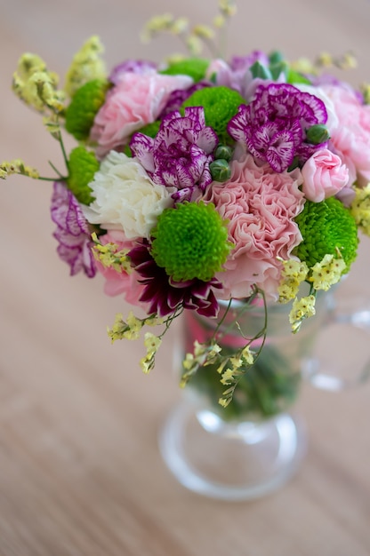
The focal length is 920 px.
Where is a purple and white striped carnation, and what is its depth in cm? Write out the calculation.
Pixel: (278, 124)
Endpoints: (234, 139), (325, 109)
Apparent span = √((325 − 234)² + (139 − 109)²) = 96 px
True span ≈ 4.3 cm
Distance = focal length × true span / apparent span = 920 × 4.3 / 96 = 41.2 cm
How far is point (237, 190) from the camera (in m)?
0.411
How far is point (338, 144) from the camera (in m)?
0.433
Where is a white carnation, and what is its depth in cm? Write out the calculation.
Pixel: (125, 197)
Endpoints: (100, 164), (152, 227)
Apparent span = √((152 − 100)² + (227 − 164)²) = 82 px
True span ≈ 3.6 cm
Distance = focal length × true span / apparent span = 920 × 3.6 / 82 = 40.4 cm
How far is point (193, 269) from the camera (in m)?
0.392
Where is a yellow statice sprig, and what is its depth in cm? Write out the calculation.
Pixel: (135, 333)
Endpoints: (108, 328), (162, 338)
Apparent span = √((162 − 108)² + (338 − 328)²) = 55 px
True span ≈ 2.4 cm
Distance = focal length × true span / apparent span = 920 × 2.4 / 55 = 40.1 cm
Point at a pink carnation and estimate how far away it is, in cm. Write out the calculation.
Pixel: (257, 225)
Endpoints: (246, 296), (261, 166)
Apparent span = √((261 − 246)² + (296 − 166)²) = 131 px
True span ≈ 5.8 cm
Distance = focal length × true span / apparent span = 920 × 5.8 / 131 = 40.7 cm
